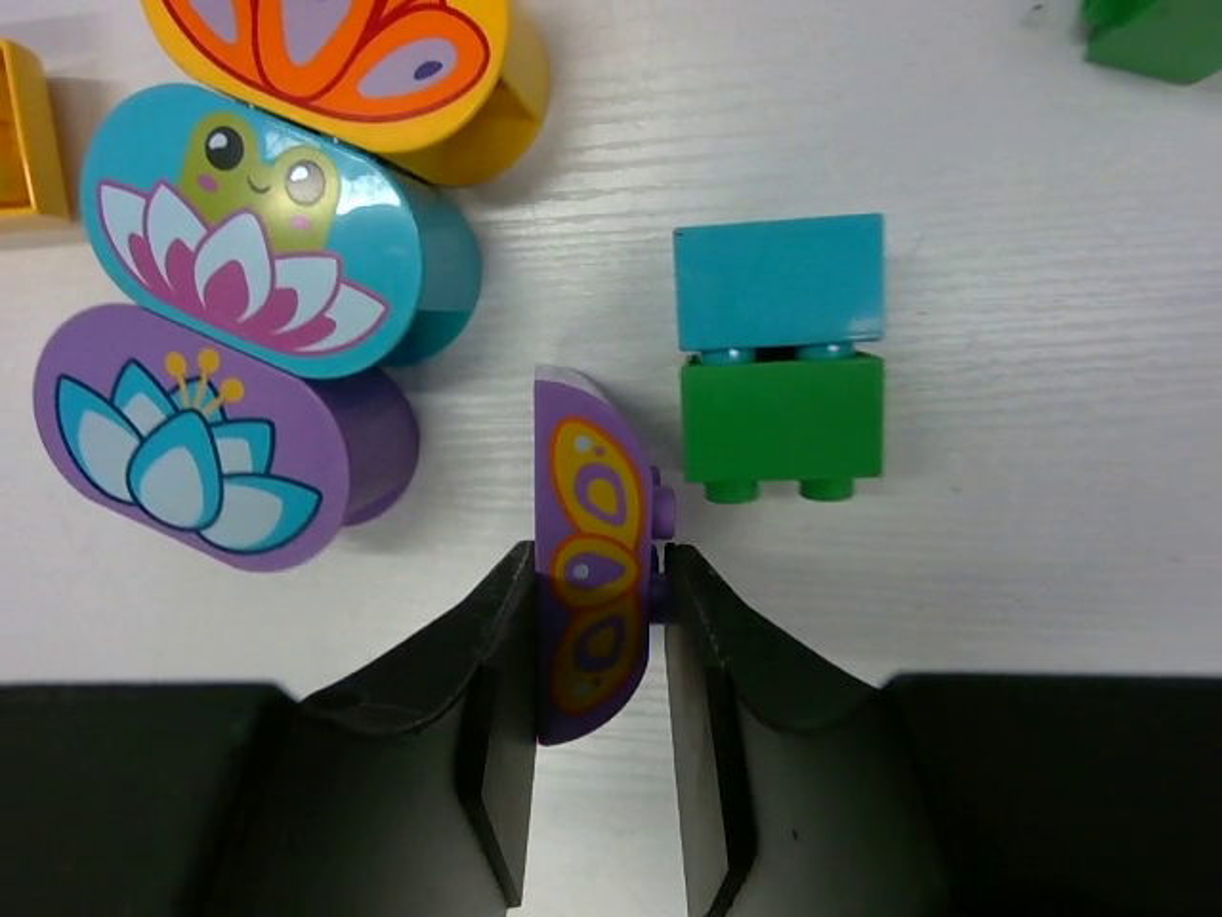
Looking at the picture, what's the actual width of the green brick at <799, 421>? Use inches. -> 0.7 in.
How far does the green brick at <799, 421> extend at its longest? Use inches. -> 1.2 in.
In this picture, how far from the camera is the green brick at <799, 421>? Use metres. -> 0.118 m.
